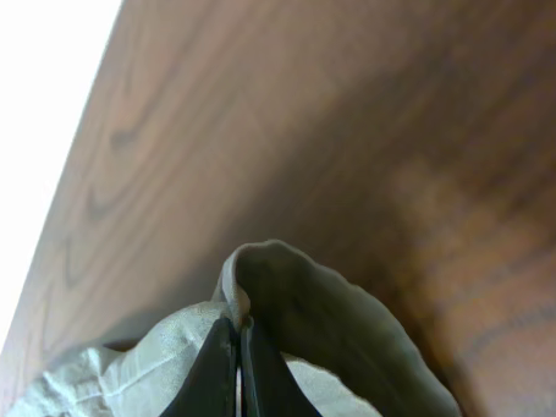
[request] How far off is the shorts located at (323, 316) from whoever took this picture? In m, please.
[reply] about 0.151 m
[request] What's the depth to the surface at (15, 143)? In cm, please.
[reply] about 33.0 cm
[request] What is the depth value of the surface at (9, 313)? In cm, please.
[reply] about 53.0 cm
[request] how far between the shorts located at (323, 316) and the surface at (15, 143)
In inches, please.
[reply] about 12.8 in
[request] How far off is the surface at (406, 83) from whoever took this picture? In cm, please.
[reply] about 14.3 cm
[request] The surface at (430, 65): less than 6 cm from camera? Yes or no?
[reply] no
